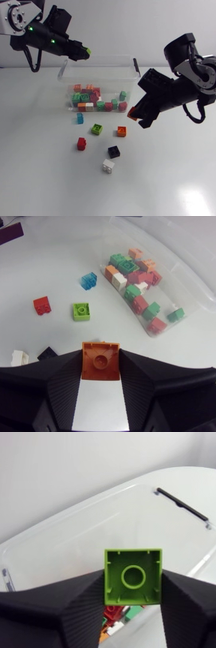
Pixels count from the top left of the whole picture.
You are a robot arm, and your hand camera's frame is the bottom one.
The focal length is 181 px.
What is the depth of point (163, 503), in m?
0.311
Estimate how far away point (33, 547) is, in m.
0.232
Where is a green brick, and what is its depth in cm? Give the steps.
Location: (133, 576)
Edge pixels: (133, 549), (133, 605)
Size in pixels = 605 - 549 = 56 px
Actual size: about 3.2 cm
Depth = focal length * actual size / size in pixels = 181 * 3.2 / 56 = 10.3 cm
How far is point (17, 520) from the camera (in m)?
0.448
